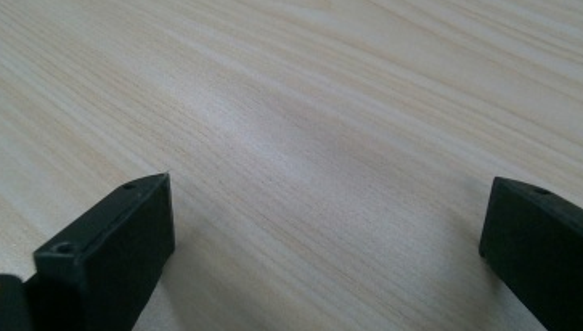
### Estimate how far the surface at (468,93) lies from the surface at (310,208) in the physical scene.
73 mm

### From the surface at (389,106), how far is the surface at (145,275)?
93 mm

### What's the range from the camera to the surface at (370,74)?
130 mm

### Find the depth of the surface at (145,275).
73 mm

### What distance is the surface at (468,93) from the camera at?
126 mm

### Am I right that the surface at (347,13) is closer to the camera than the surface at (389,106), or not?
nope

